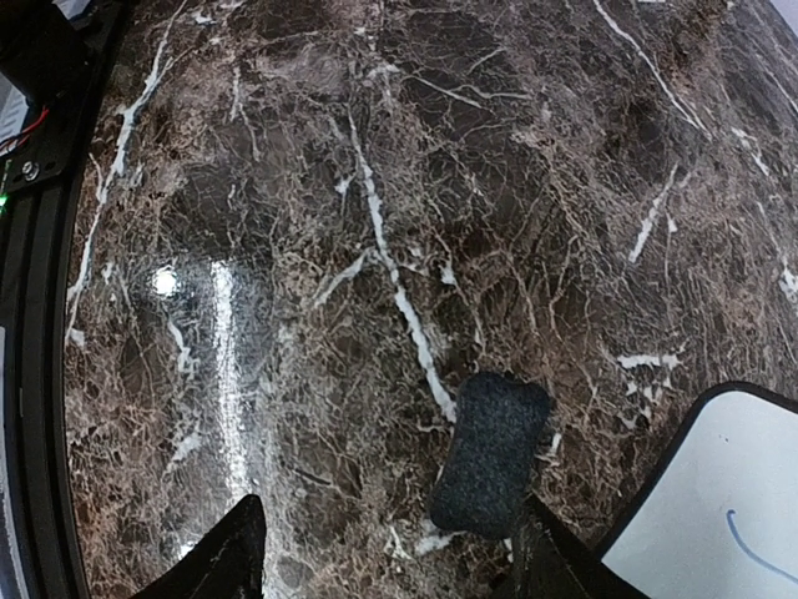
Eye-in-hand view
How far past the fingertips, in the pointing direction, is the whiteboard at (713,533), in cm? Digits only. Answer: 0.7
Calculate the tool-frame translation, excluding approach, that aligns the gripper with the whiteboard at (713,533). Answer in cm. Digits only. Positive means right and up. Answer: +13.3, -5.1
